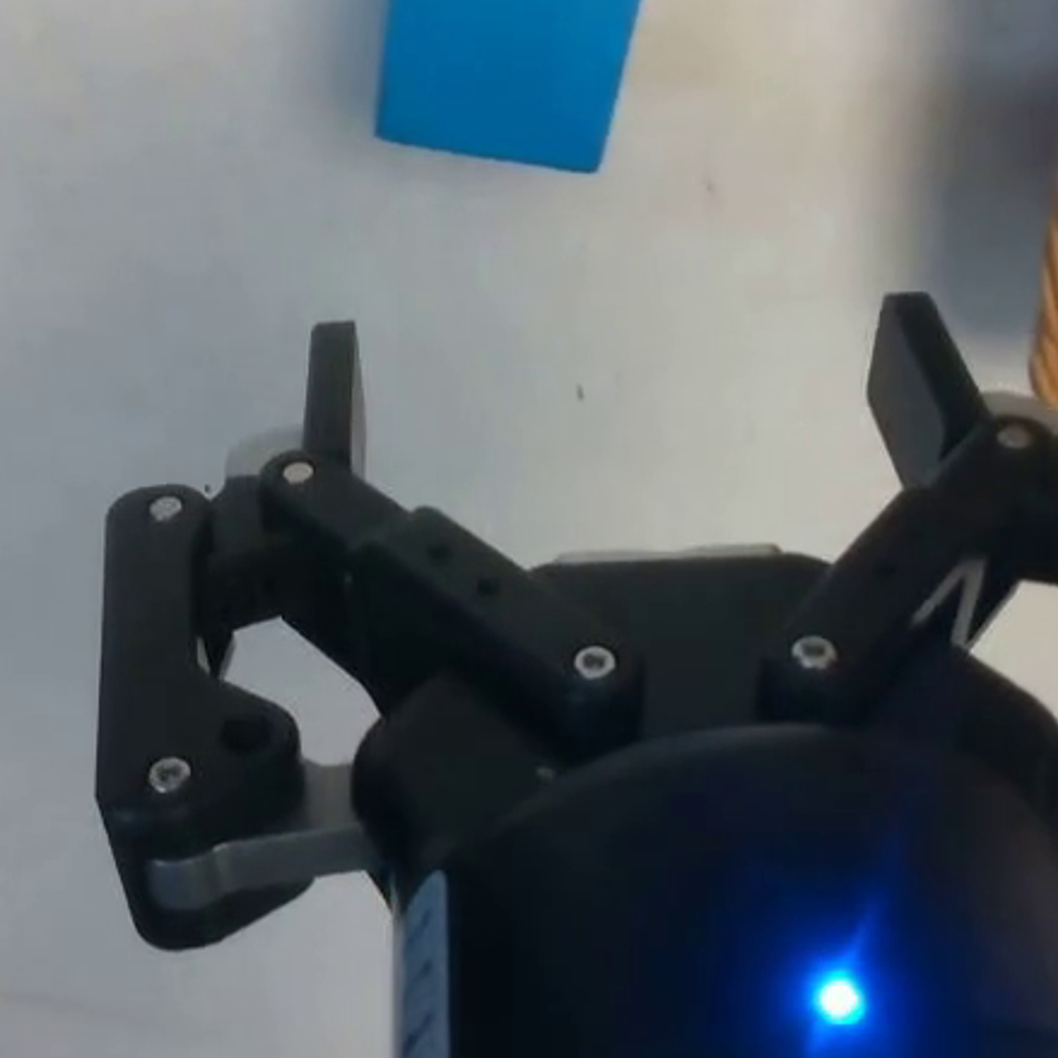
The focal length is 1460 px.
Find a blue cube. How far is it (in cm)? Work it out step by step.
Location: (509, 34)
Opposite edges: (386, 32), (625, 59)
Span in the image = √((625 - 386)² + (59 - 32)²) = 241 px
True span ≈ 4.8 cm
Distance from the camera = focal length × true span / span in the image = 1460 × 4.8 / 241 = 29.1 cm
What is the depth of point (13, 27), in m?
0.342
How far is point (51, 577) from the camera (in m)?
0.459
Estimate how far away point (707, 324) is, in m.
0.394
